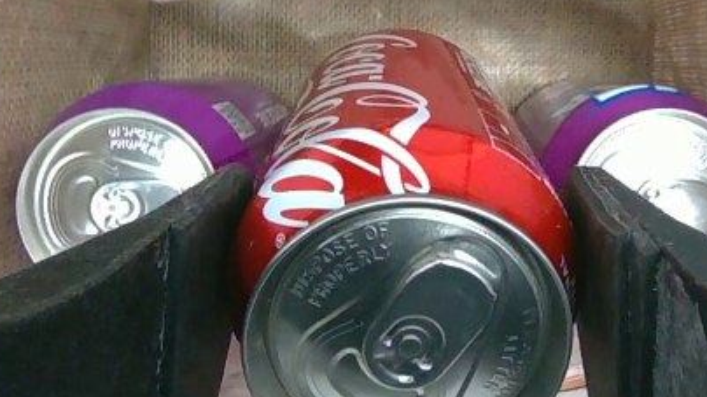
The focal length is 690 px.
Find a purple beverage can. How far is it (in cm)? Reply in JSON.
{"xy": [125, 149], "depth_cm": 17.9}
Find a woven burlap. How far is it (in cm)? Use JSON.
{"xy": [20, 27], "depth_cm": 17.6}
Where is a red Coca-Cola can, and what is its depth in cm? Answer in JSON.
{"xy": [405, 245], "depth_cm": 10.9}
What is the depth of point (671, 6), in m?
0.25
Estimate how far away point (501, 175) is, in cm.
12.0
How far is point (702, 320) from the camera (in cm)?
7.9
